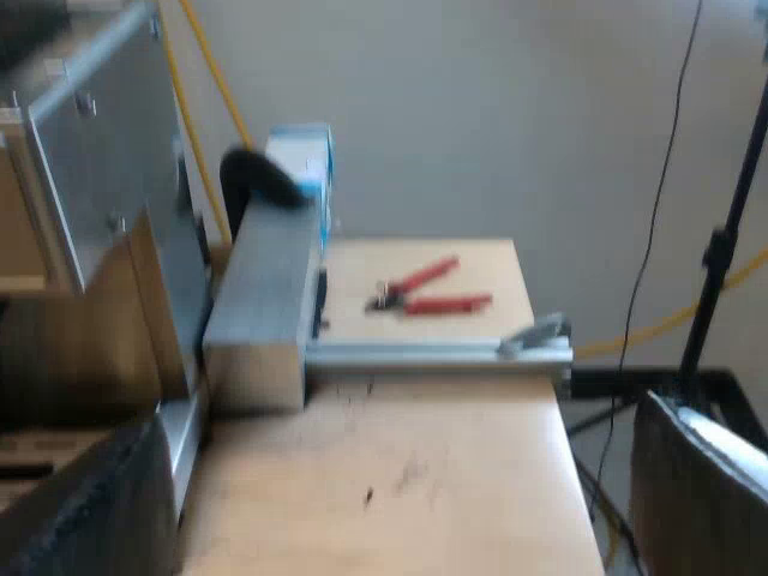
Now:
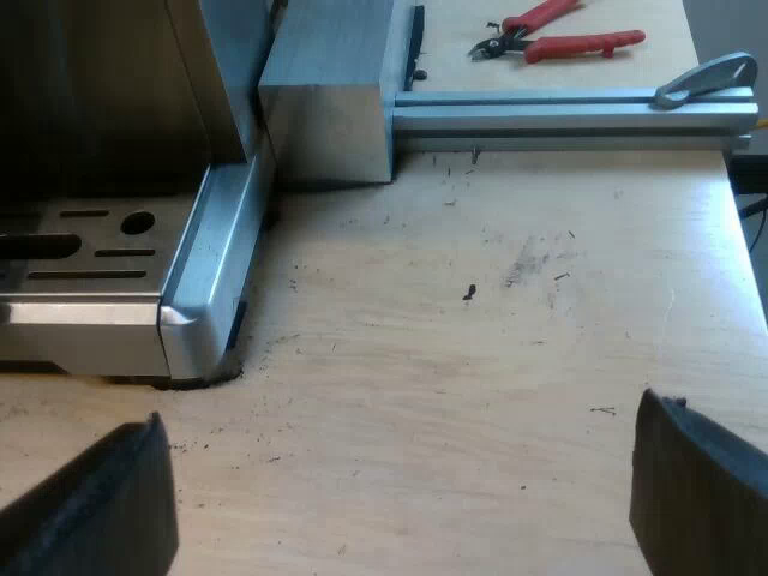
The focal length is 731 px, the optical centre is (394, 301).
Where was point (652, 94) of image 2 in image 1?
[498, 342]
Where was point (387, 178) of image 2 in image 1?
[300, 405]
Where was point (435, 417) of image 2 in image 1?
out of view
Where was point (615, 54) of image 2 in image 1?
[472, 308]
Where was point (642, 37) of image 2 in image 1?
[491, 298]
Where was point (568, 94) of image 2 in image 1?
[437, 341]
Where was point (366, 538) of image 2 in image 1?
out of view
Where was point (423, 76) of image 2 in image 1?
[326, 324]
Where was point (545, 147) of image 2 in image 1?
[423, 380]
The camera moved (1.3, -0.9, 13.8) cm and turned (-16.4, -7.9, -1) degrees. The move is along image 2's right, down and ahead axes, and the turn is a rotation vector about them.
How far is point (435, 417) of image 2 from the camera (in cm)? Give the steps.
Match in image 1: out of view, so can't triangulate
Estimated depth ≈ 39.5 cm
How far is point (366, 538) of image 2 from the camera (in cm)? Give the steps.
Match in image 1: out of view, so can't triangulate
Estimated depth ≈ 35.4 cm
